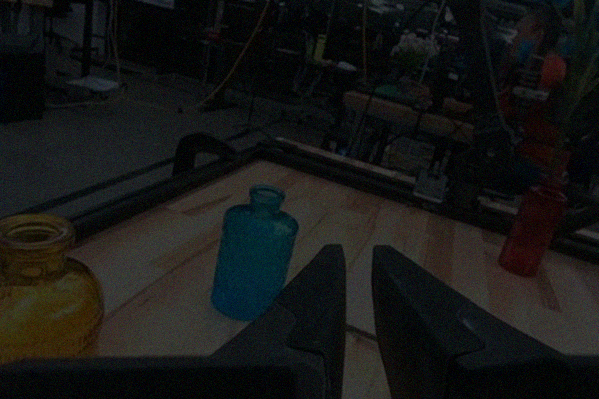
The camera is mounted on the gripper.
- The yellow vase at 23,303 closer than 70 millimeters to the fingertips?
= Nope
